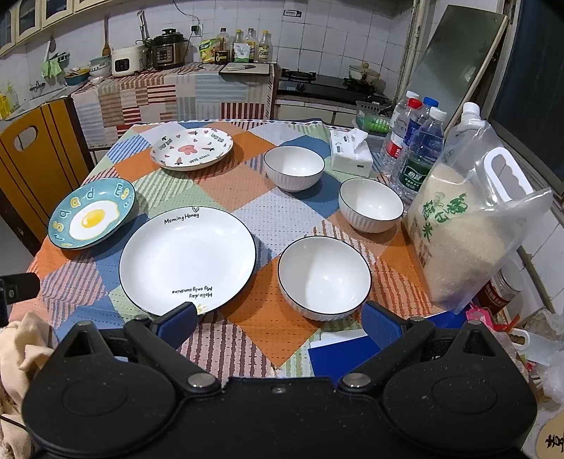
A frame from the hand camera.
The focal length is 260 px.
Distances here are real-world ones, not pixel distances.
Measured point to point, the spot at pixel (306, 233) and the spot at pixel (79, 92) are 1.7 m apart.
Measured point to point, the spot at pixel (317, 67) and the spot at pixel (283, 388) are 1.9 m apart.
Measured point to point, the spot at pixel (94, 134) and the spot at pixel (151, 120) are 0.4 m apart.
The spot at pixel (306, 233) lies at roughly 0.4 m from the camera.
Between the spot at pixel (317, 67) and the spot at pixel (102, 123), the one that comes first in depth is the spot at pixel (102, 123).
